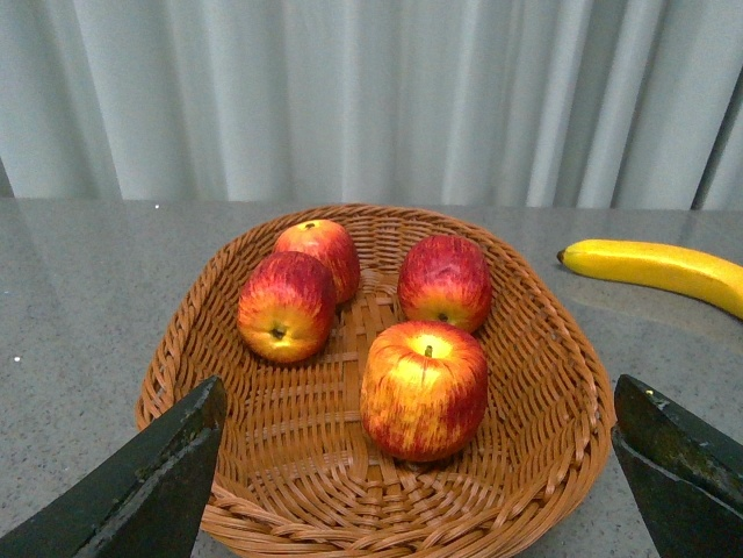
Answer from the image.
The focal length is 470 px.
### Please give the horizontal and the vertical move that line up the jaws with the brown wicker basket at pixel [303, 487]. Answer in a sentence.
It needs 4.4 cm left and 14.0 cm down.

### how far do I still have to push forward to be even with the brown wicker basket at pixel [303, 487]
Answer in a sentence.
That'd be 7.7 cm.

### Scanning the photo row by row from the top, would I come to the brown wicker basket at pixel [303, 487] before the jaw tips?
No.

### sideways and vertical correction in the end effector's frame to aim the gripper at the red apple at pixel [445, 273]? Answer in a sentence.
It's 4.2 cm right and 8.2 cm down in the gripper's frame.

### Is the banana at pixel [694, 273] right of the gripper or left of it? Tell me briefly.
Looks like right.

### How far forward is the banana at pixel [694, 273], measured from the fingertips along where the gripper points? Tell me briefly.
Roughly 29.8 cm.

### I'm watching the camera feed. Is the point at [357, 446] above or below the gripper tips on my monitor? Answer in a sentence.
The point at [357, 446] appears below the gripper tips in the photo.

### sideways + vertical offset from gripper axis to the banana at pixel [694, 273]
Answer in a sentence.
The alignment correction needed for the banana at pixel [694, 273] in gripper coordinates is 29.3 cm right and 13.4 cm down.

